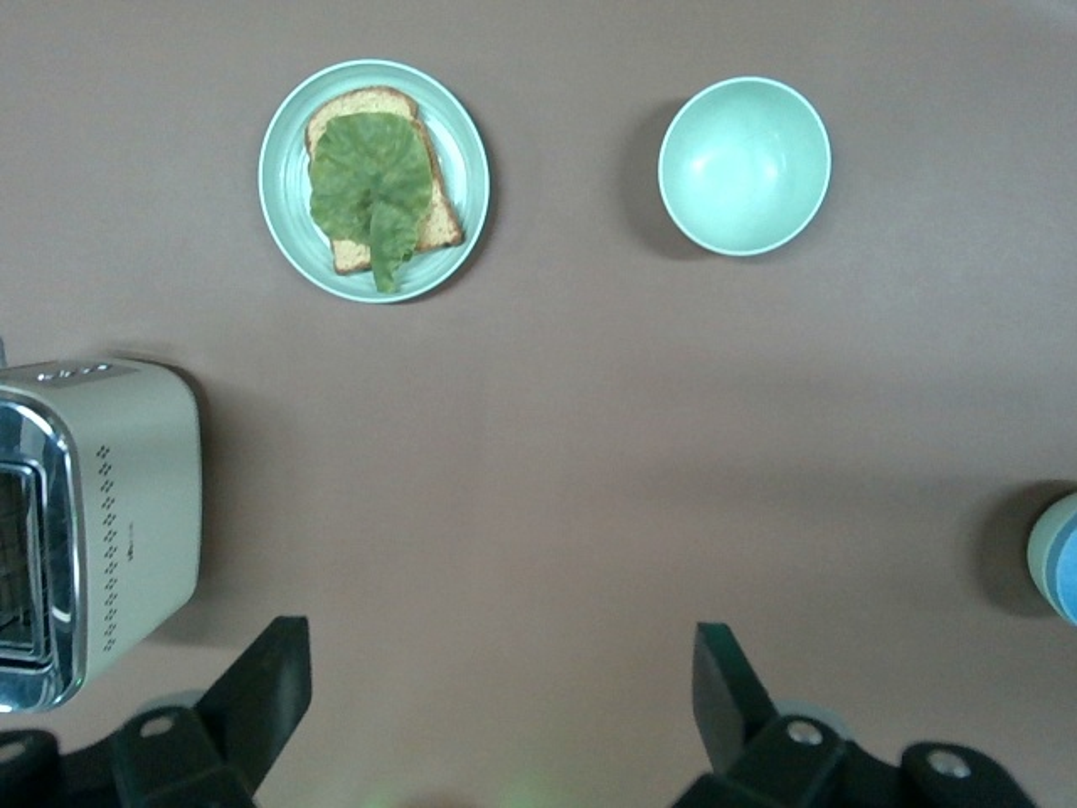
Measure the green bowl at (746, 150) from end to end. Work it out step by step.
Real span: about 13.6 cm
Edge pixels: (744, 78), (744, 255)
Apparent span = 255 - 78 = 177 px
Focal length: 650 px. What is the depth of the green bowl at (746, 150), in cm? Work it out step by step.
Distance = focal length * real span / apparent span = 650 * 13.6 / 177 = 49.9 cm
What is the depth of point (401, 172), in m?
0.55
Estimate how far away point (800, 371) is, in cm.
59.4
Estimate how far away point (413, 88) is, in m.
0.55
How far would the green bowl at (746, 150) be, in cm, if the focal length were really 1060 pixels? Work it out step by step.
Distance = focal length * real span / apparent span = 1060 * 13.6 / 177 = 81.4 cm
